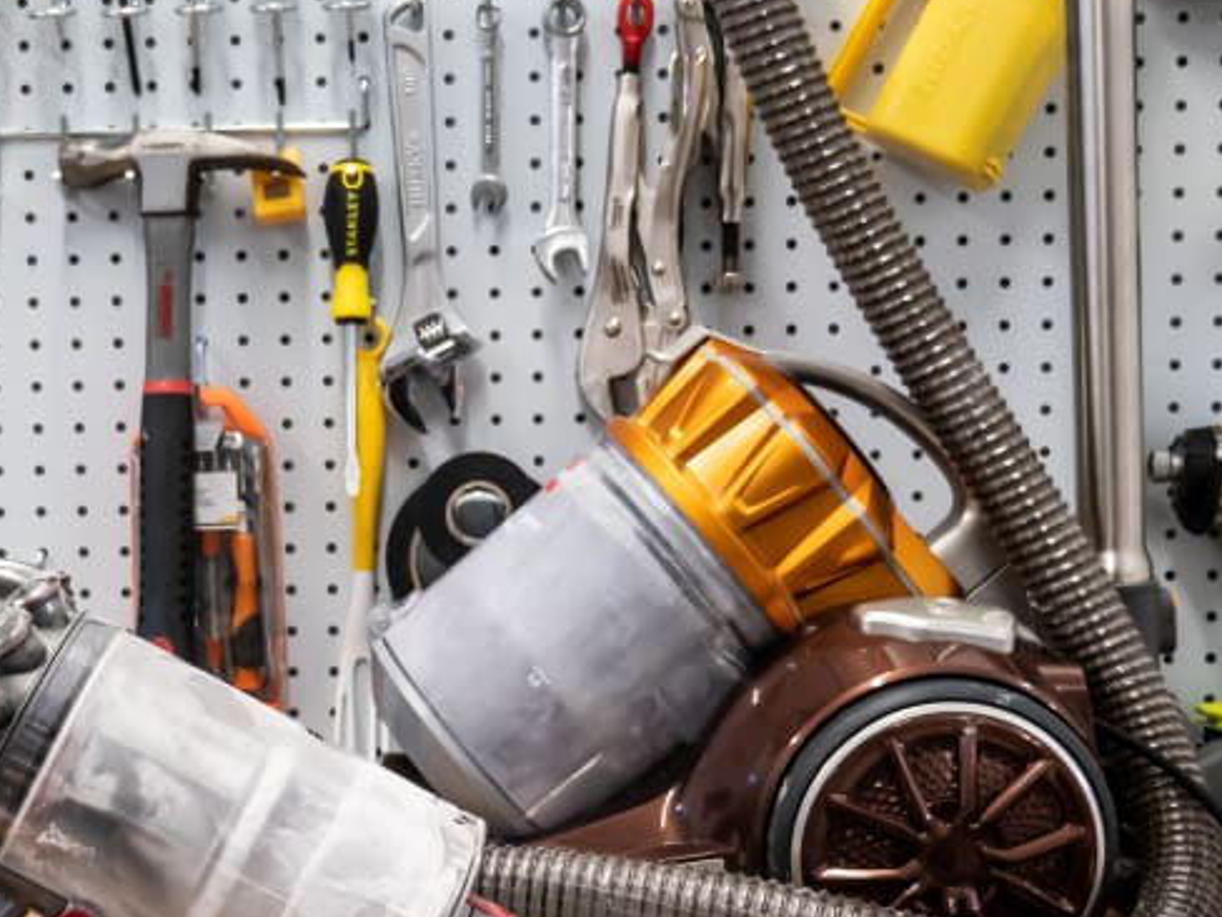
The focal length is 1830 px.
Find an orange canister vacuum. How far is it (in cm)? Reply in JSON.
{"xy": [639, 595], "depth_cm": 86.0}
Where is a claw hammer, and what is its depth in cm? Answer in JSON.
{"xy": [166, 349], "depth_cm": 99.8}
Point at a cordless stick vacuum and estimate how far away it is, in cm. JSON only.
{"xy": [103, 848], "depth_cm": 72.4}
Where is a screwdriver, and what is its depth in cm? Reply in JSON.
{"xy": [359, 432], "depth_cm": 101.6}
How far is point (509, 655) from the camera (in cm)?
86.9
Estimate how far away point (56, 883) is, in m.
0.73
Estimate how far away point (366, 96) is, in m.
1.02
